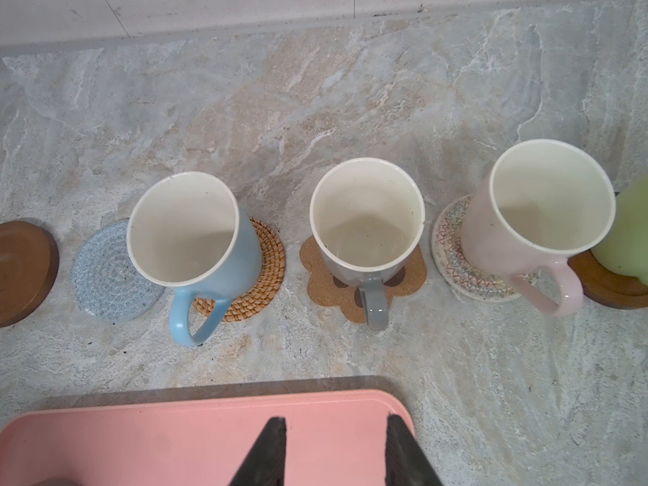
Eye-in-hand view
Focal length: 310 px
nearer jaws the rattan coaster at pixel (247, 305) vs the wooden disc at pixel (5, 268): the rattan coaster
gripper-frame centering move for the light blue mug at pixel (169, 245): 13.6 cm to the left, then 2.3 cm down
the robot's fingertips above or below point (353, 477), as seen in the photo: above
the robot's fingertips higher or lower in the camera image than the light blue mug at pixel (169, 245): lower
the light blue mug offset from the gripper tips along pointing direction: 17.1 cm
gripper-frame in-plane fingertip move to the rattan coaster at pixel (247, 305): 8.7 cm to the left, then 9.9 cm down
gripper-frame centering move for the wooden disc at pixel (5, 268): 36.2 cm to the left, then 8.1 cm down
